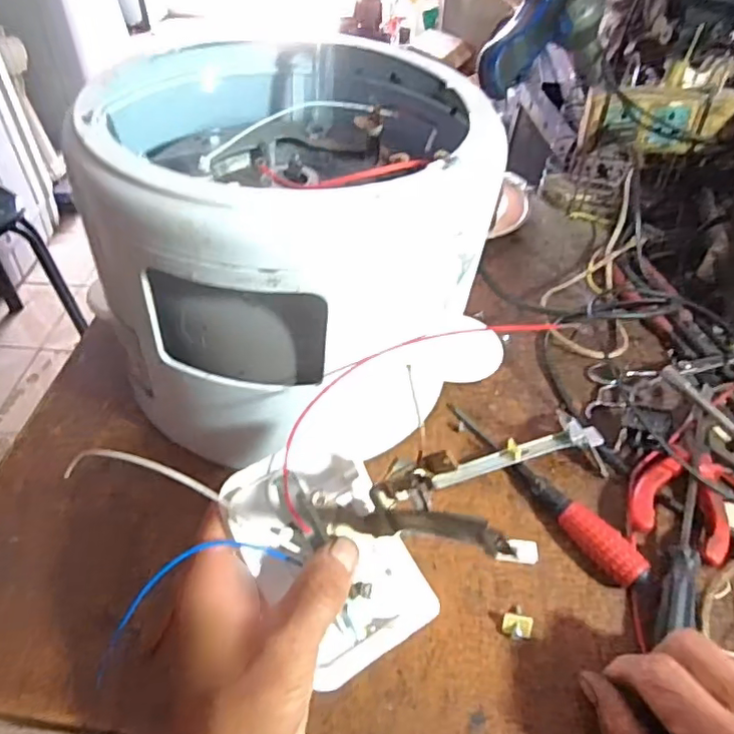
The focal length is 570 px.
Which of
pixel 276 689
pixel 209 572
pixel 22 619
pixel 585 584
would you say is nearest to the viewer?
pixel 276 689

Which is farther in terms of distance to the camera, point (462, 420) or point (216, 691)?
point (462, 420)

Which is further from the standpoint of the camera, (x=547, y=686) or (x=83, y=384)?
(x=83, y=384)

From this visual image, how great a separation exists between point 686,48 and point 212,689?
651 mm

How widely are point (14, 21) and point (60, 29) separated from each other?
0.434ft

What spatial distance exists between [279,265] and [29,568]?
9.56 inches

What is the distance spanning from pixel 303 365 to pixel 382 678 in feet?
0.587

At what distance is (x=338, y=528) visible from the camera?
292 millimetres

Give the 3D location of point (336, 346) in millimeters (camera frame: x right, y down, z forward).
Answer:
(-17, -11, 312)

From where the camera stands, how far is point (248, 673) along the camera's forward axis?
0.240 m

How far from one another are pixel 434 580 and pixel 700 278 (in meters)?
0.431

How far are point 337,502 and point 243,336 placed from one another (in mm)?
109

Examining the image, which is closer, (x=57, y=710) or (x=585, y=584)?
(x=57, y=710)

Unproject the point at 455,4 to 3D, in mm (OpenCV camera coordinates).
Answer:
(353, -1472, 2365)

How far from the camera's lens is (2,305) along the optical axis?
1541mm

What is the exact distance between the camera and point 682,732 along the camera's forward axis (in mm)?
264

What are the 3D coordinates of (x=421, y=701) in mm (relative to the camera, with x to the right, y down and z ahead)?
(28, 180, 311)

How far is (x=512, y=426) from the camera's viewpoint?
0.443 meters

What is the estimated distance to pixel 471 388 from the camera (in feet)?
1.539

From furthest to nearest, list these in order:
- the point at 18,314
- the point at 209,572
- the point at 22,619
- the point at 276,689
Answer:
the point at 18,314, the point at 22,619, the point at 209,572, the point at 276,689

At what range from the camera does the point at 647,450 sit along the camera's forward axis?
1.423ft

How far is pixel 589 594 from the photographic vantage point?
36.2 cm

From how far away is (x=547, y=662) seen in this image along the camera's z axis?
331mm
